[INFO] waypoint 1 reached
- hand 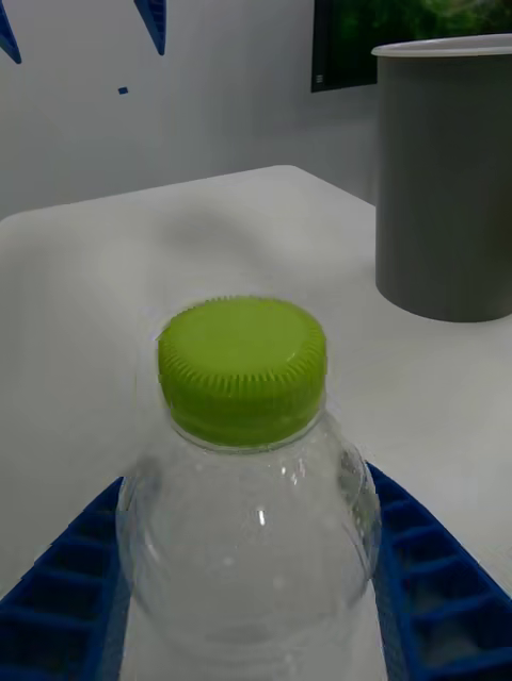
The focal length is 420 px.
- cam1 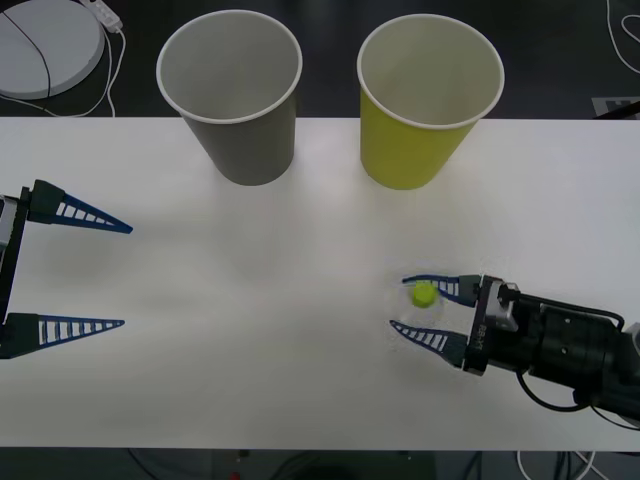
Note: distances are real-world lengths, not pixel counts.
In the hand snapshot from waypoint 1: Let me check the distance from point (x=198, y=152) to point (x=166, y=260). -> around 1.28m
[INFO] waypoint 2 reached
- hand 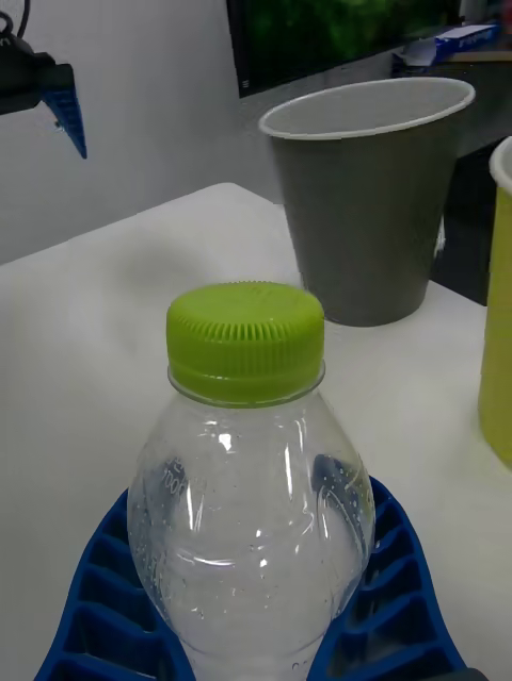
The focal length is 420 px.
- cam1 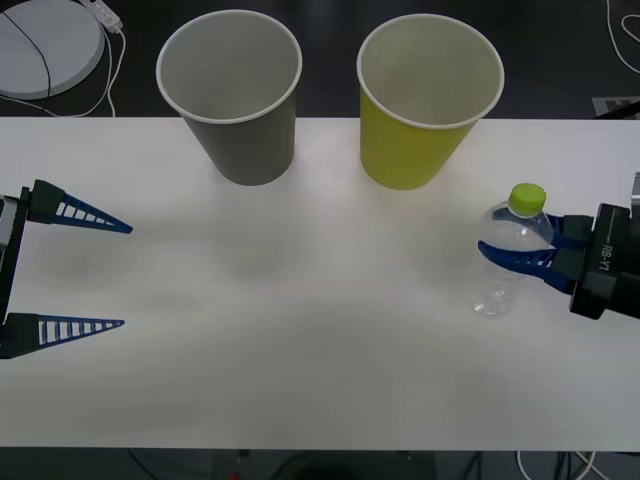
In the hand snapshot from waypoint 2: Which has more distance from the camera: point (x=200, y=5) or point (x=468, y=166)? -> point (x=468, y=166)
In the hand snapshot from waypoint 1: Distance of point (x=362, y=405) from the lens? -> around 0.34m
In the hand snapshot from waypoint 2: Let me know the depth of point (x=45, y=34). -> around 1.35m
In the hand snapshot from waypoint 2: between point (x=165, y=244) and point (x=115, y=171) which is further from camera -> point (x=115, y=171)
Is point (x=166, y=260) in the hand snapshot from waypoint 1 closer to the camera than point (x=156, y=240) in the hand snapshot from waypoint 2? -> yes
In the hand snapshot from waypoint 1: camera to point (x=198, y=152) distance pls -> around 1.68m
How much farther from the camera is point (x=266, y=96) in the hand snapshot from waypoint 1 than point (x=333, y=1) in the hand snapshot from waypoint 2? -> 0.22m
